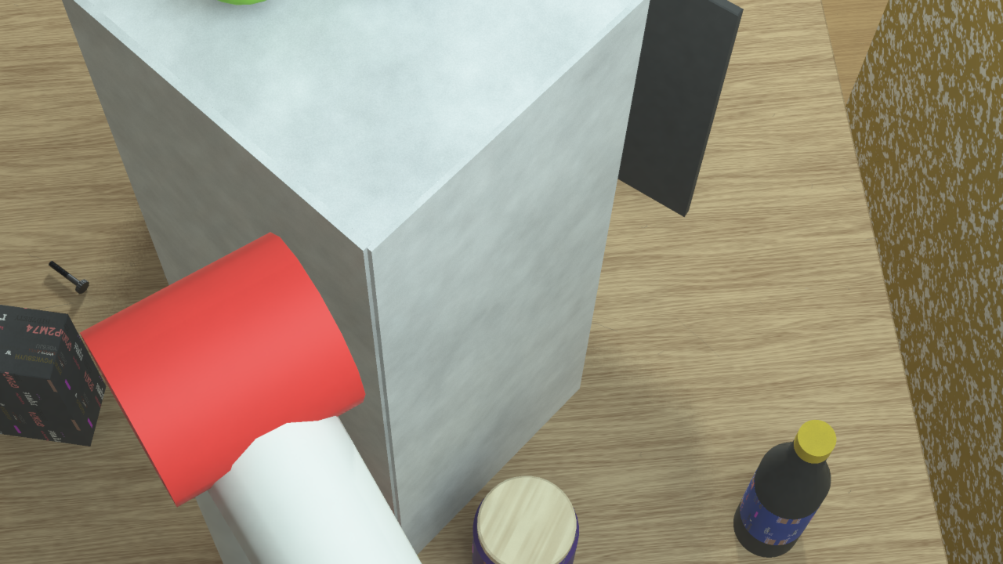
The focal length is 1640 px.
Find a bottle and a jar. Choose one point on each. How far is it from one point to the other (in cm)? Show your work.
Bottle: at (786, 491), depth ≈ 132.7 cm
Jar: at (525, 524), depth ≈ 132.7 cm
Offset in the image plane ≈ 21.3 cm
Depth offset = 132.7 - 132.7 = 0.0 cm
Straight-line distance = sqrt(offset in the image plane^2 + depth offset^2) = sqrt(21.3^2 + 0.0^2) = 21.3 cm
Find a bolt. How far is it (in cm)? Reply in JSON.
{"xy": [78, 283], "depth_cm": 154.8}
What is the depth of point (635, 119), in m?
1.430
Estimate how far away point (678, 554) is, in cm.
146.4
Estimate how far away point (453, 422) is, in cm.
125.5
